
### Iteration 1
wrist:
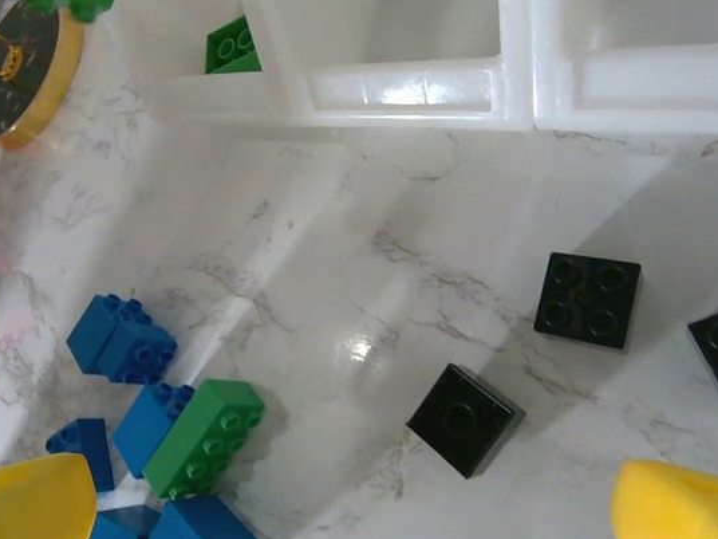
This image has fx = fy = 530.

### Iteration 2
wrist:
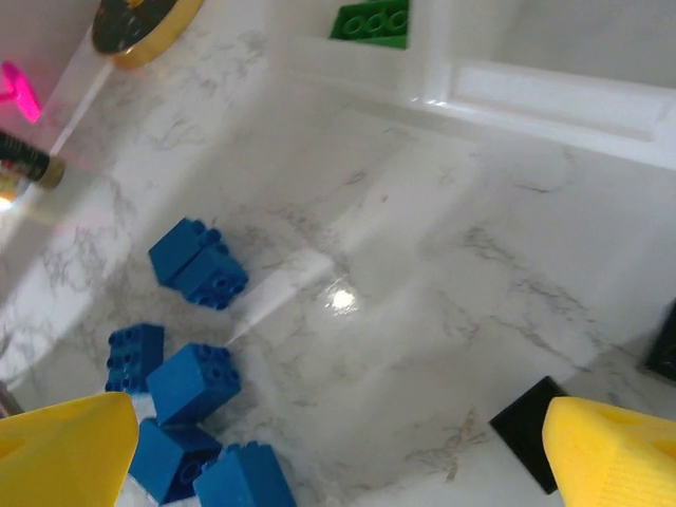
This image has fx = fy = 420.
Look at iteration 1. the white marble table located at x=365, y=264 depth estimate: 26.6 cm.

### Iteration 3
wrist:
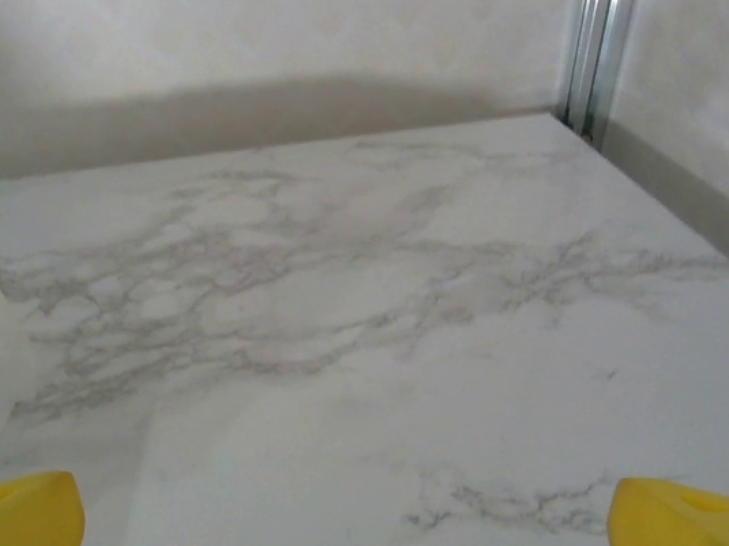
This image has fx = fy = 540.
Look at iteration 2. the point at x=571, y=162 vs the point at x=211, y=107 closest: The point at x=571, y=162.
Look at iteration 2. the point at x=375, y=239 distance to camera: 24.6 cm.
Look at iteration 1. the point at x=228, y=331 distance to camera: 30.3 cm.
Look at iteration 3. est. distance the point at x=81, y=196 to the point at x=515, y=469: 35.8 cm.
